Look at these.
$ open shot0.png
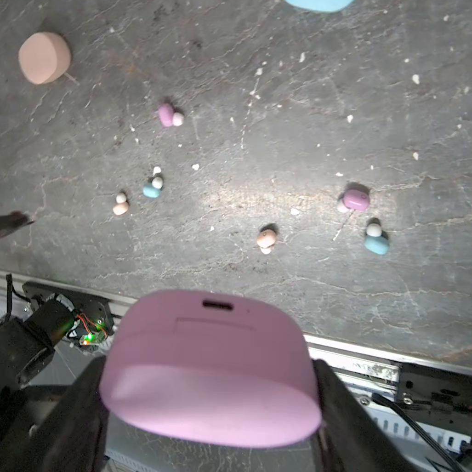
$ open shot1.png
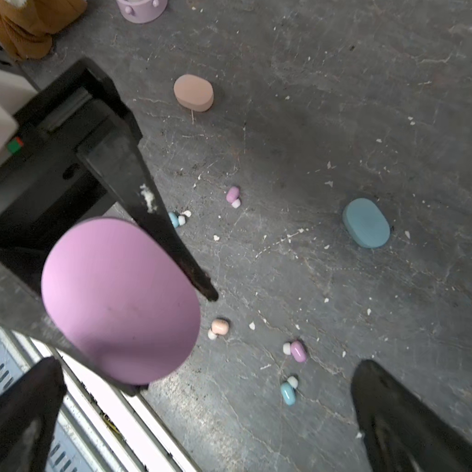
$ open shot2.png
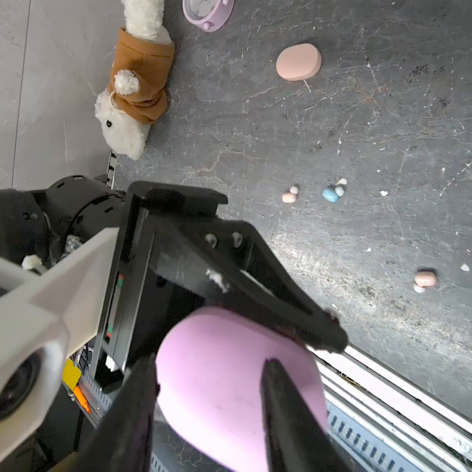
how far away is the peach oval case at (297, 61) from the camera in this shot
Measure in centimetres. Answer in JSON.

{"estimate_cm": 42.4}

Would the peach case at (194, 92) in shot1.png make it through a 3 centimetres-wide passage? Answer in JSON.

{"estimate": false}

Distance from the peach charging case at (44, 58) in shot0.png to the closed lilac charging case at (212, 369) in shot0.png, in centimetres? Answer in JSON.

{"estimate_cm": 35.7}

